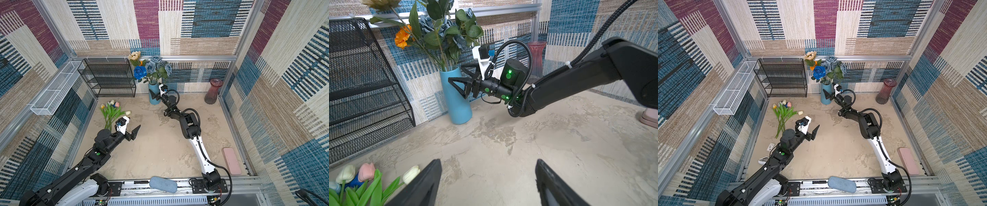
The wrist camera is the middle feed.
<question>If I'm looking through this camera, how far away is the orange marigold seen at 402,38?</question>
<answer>approx. 0.347 m</answer>
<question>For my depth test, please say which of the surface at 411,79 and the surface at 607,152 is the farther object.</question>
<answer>the surface at 411,79</answer>
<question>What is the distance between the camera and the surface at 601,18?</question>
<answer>approx. 0.500 m</answer>
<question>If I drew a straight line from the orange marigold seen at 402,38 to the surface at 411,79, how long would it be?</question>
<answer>approx. 0.169 m</answer>
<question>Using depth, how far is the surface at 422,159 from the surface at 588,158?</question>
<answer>approx. 0.504 m</answer>
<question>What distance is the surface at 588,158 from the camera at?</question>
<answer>approx. 0.322 m</answer>
